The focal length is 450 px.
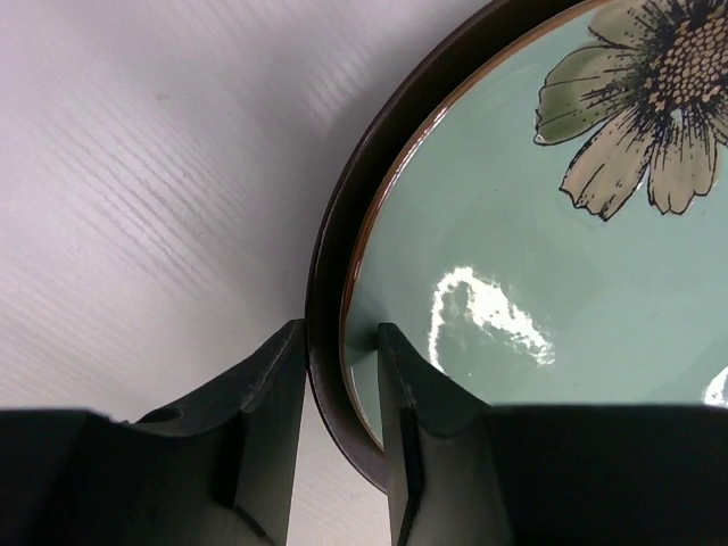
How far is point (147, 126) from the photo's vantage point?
0.14 m

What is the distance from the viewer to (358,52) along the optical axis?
14.0cm

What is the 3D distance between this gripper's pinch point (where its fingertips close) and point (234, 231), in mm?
52

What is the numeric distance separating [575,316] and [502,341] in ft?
0.10

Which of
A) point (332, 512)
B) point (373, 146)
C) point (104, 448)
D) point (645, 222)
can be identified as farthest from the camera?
point (332, 512)

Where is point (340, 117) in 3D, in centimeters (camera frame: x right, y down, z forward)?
(-0.6, -5.4, 14.7)

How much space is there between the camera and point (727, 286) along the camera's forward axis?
0.18 meters

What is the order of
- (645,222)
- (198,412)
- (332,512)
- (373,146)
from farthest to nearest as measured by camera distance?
(332,512), (645,222), (373,146), (198,412)

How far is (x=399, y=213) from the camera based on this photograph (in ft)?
0.45

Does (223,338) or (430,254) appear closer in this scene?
(430,254)

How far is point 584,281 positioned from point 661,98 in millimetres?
66

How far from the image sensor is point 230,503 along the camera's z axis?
6.3 centimetres

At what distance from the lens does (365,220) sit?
13.5cm

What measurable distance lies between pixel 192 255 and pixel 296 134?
56 millimetres

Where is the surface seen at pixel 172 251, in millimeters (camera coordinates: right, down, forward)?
(-66, -10, 156)

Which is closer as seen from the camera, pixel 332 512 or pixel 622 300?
pixel 622 300

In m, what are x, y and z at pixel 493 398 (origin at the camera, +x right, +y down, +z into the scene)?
(0.053, 0.047, 0.176)

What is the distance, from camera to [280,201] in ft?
0.51

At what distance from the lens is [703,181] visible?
15.8cm

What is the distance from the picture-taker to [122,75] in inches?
5.22

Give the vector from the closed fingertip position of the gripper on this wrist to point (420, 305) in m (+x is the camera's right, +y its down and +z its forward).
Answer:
(0.027, -0.008, 0.004)

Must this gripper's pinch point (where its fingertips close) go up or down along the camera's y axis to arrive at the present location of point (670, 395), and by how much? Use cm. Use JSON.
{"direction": "down", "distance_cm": 3.3}

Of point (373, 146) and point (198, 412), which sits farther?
point (373, 146)

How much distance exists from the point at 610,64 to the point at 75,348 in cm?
20.7

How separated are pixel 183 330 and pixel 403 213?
0.10m

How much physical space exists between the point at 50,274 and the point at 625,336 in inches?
8.64

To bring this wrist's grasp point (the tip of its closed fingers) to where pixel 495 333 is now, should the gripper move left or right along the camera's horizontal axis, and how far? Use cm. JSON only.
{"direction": "right", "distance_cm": 5.7}
